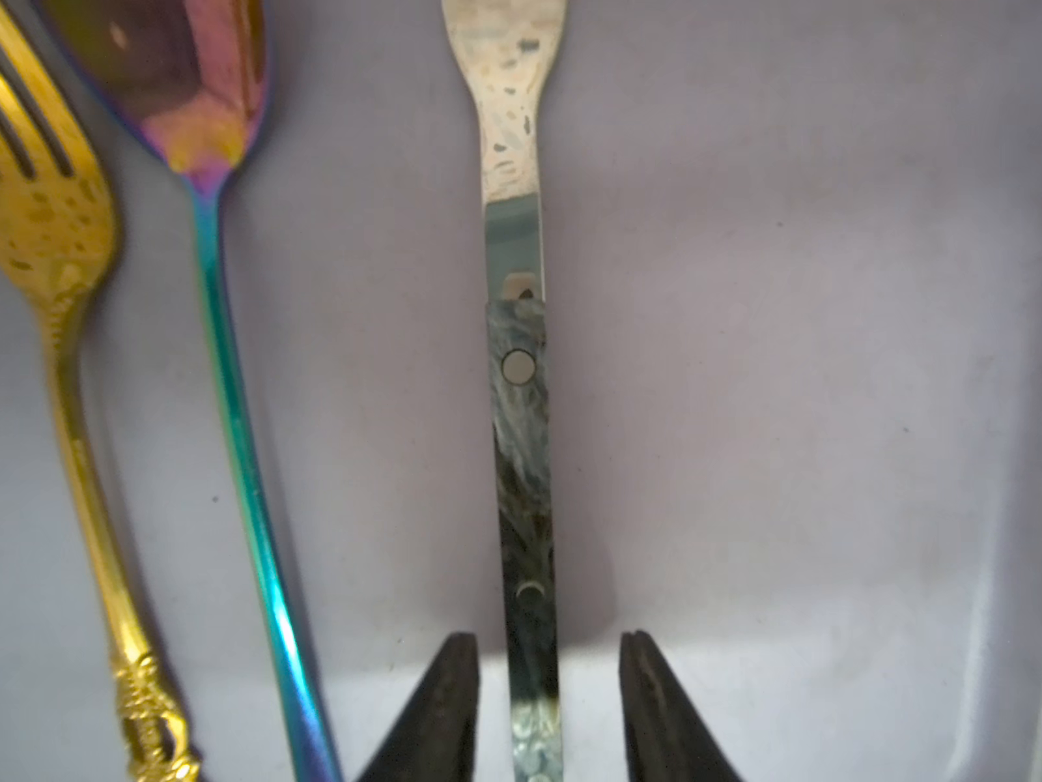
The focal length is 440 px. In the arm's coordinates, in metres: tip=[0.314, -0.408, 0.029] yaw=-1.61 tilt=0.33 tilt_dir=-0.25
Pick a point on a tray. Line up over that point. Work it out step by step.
Tray: pixel (816, 339)
Spot straight below the gripper: (553, 648)
Error right in the picture ≈ 0.058 m
Error up in the picture ≈ 0.063 m
Picture right, in the arm's axes = (cos(yaw), sin(yaw)) = (cos(-1.61), sin(-1.61)) = (-0.039, -0.999)
Picture up, in the arm's axes = (-sin(yaw), cos(yaw)) = (0.999, -0.039)
Move = error right × picture right + error up × picture up = 0.058 × (-0.039, -0.999) + 0.063 × (0.999, -0.039) = (0.061, -0.060) m
Target = tip + move = (0.314, -0.408) + (0.061, -0.060) = (0.375, -0.468) m
Distance to move = √(0.061² + (-0.060)²) = 0.086 m
Lined up to begin with (within 0.02 m)? 0.086 ≥ 0.02, so no
